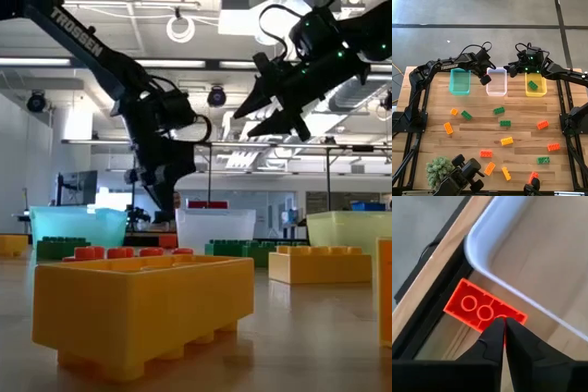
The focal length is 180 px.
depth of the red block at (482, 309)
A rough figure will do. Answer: 14 centimeters
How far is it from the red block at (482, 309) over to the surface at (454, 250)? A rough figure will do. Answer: 6 centimeters
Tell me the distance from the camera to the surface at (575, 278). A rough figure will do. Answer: 16 centimeters
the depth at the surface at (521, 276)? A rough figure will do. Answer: 16 centimeters
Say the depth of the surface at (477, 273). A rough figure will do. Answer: 17 centimeters
